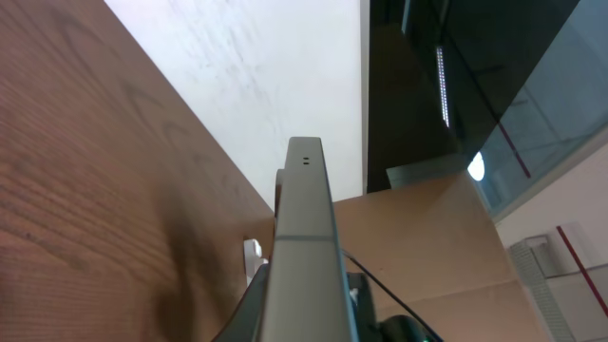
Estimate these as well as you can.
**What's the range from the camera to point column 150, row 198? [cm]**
42.4 cm, roughly.

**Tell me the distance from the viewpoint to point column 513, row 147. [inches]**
The camera is 101.2 in from point column 513, row 147.

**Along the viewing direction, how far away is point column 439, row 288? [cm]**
99.9 cm.

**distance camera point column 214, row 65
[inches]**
Somewhere near 21.8 in.

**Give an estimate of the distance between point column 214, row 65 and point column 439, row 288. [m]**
The distance is about 0.940 m.

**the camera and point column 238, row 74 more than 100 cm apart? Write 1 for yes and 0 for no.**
0

